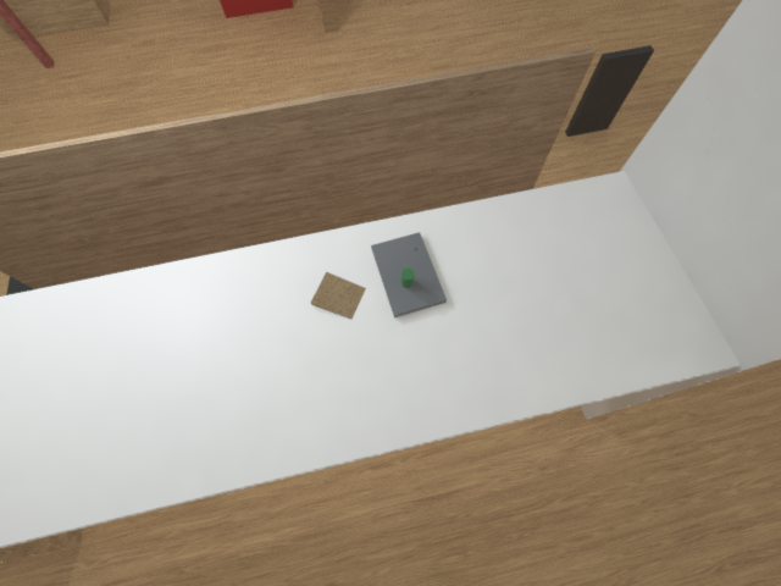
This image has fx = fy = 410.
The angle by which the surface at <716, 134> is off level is 90°.
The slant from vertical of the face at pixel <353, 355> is 90°.
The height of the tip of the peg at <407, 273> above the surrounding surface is 5 cm.
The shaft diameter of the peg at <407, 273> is 3 cm.
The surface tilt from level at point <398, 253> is 0°.
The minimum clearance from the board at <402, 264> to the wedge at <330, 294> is 4 cm.
